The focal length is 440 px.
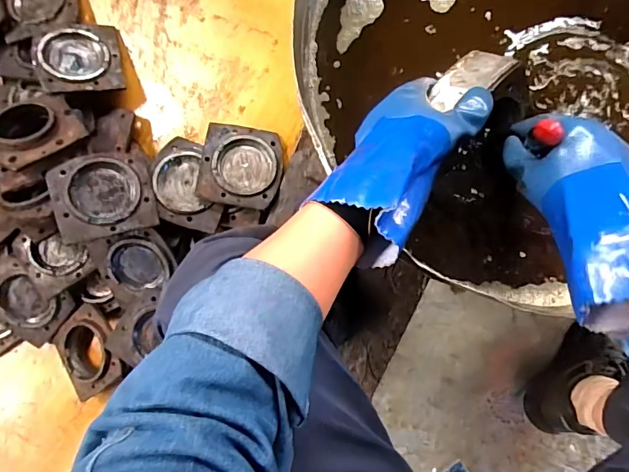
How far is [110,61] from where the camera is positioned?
87.1 centimetres

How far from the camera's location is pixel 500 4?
485 millimetres

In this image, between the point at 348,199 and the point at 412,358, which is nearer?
the point at 348,199

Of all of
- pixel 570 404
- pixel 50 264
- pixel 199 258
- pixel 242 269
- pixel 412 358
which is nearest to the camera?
pixel 242 269

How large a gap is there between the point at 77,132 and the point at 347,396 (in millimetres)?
669

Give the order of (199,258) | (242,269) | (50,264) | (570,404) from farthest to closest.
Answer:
(50,264), (570,404), (199,258), (242,269)

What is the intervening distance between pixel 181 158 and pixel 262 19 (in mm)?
326

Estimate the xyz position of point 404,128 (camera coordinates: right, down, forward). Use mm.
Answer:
(73, -87, 348)

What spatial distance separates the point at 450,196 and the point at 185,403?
1.184 ft

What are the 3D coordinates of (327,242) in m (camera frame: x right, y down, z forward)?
(0.009, 0.005, 0.307)

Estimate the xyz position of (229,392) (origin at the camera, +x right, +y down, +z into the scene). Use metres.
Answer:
(-0.050, 0.093, 0.263)

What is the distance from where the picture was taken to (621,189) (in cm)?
31.6

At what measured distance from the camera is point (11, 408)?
1022 millimetres

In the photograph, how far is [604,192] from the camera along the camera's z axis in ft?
1.05

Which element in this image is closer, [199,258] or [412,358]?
[199,258]

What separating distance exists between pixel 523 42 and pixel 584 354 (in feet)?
1.56

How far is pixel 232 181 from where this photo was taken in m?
0.80

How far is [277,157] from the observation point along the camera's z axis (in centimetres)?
81.3

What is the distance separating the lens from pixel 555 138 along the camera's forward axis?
1.115 feet

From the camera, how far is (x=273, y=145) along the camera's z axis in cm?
81.6

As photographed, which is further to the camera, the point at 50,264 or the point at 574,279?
the point at 50,264

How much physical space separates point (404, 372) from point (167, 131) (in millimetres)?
637

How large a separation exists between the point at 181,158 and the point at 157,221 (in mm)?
123
